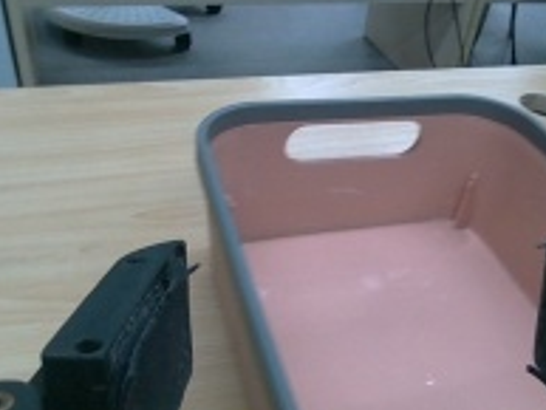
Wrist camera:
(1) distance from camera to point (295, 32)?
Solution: 218.3 centimetres
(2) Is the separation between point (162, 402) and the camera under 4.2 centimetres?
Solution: No
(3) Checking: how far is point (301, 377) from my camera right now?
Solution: 29.4 centimetres
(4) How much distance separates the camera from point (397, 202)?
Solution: 38.7 centimetres
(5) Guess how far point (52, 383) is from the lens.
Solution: 6.9 centimetres
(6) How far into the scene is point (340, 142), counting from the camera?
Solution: 48.2 centimetres
